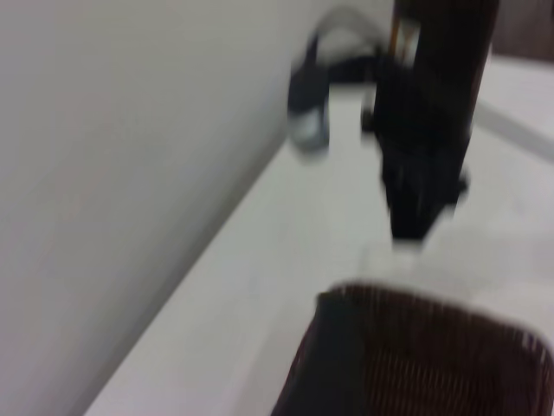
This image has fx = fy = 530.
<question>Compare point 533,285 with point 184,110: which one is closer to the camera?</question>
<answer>point 533,285</answer>
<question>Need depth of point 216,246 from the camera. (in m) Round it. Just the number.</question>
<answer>0.75</answer>
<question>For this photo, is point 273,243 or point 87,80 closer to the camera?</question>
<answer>point 87,80</answer>
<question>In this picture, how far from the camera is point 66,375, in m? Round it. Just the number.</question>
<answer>0.67</answer>
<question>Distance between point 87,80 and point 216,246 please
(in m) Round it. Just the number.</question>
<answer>0.28</answer>
